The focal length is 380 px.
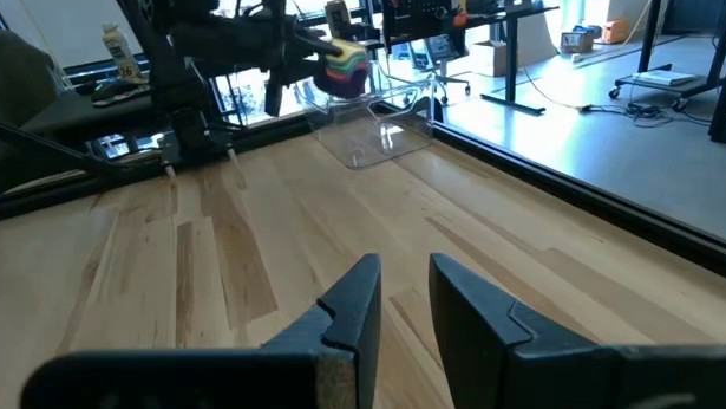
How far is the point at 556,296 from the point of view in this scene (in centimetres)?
30.5

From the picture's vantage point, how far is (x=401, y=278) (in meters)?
0.355

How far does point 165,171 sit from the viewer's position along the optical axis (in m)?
0.694

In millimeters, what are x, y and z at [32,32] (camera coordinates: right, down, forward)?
(-2011, -1045, 2368)

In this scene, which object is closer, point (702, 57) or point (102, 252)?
point (102, 252)

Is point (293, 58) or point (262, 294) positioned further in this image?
point (293, 58)

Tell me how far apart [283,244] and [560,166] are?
7.160 ft

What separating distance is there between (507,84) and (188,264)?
341.9 cm

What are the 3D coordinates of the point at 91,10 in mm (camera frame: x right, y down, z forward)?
(-1715, -1227, 2443)

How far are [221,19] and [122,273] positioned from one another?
31.7 cm

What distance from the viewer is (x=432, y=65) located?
3.669 metres

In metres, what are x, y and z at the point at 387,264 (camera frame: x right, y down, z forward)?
(0.025, 0.058, 0.376)

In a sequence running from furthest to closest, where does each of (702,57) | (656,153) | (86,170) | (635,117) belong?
(702,57)
(635,117)
(656,153)
(86,170)

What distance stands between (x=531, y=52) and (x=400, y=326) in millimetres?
4291

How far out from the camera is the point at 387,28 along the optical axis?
2.245 m

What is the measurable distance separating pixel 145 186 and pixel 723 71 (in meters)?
3.639

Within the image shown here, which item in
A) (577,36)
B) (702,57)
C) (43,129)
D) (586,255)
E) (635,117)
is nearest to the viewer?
(586,255)

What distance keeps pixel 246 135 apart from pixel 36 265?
37.9 centimetres

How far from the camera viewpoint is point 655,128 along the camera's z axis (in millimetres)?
2432

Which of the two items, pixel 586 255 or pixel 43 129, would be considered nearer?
pixel 586 255

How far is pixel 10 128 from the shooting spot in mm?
590

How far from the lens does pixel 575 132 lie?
2.558m

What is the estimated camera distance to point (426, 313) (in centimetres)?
31.3
